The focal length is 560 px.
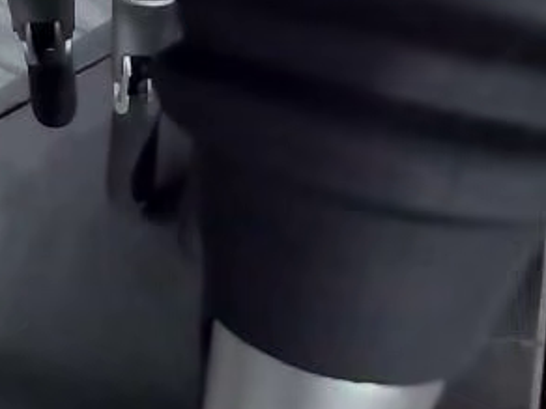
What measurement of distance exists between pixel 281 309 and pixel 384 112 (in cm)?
2.6

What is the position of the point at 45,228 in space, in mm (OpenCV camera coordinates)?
(-80, 9, 190)

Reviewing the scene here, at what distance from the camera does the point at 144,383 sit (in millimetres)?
141

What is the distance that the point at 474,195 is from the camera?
0.197 feet

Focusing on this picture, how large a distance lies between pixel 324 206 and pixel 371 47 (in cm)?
1.7

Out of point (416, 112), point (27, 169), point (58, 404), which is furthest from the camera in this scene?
point (27, 169)

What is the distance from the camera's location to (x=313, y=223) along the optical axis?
6.4 cm

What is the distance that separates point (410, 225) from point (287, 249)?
0.013 metres

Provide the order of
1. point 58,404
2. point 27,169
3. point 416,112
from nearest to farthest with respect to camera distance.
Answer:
point 416,112 < point 58,404 < point 27,169

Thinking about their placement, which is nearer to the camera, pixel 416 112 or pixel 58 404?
pixel 416 112

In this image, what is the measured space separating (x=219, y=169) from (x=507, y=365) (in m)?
0.048

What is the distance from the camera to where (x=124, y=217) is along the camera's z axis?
0.165 m

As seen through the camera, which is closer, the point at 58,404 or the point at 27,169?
the point at 58,404

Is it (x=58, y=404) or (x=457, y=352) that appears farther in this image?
(x=58, y=404)

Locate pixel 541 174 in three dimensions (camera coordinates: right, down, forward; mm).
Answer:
(25, -3, 60)

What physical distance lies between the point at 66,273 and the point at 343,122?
0.466 ft

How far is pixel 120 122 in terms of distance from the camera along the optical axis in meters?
0.180

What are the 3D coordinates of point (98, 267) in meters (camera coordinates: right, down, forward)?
(-0.053, 0.019, 0.166)

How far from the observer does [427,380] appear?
0.237 feet

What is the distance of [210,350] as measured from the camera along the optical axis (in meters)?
0.082

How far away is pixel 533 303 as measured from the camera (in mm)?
84

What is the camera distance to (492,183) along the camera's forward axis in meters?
0.059
